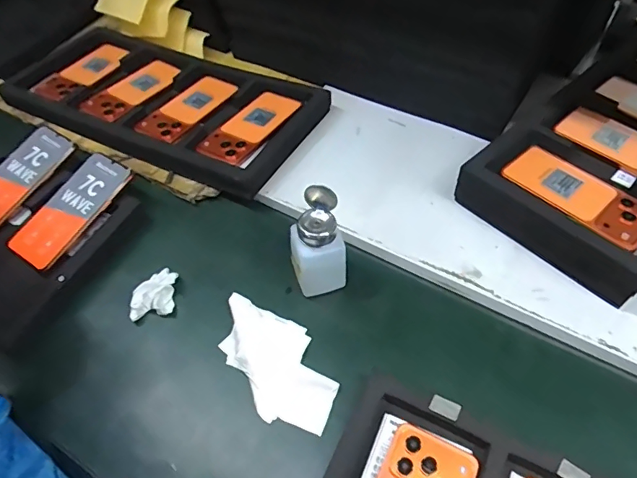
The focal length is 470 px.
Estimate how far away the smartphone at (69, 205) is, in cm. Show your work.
Opposite edges: (118, 163), (25, 261)
Physical span parallel to the image plane ≈ 16.7 cm
Span in pixels = √((118 − 25)² + (261 − 163)²) = 135 px
Depth = focal length × physical span / span in pixels = 470 × 16.7 / 135 = 58.1 cm
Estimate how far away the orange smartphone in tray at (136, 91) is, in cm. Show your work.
Opposite edges: (91, 115), (175, 66)
Physical span parallel to the image plane ≈ 15.5 cm
Span in pixels = √((175 − 91)² + (115 − 66)²) = 97 px
Depth = focal length × physical span / span in pixels = 470 × 15.5 / 97 = 75.1 cm
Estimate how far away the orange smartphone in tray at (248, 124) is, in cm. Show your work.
Opposite edges: (197, 150), (301, 103)
Physical span parallel to the image plane ≈ 16.4 cm
Span in pixels = √((301 − 197)² + (150 − 103)²) = 114 px
Depth = focal length × physical span / span in pixels = 470 × 16.4 / 114 = 67.6 cm
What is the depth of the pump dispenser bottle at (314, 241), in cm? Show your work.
Opposite edges: (307, 187), (325, 294)
Physical span parallel to the image plane ≈ 11.6 cm
Span in pixels = √((325 − 307)² + (294 − 187)²) = 109 px
Depth = focal length × physical span / span in pixels = 470 × 11.6 / 109 = 50.0 cm
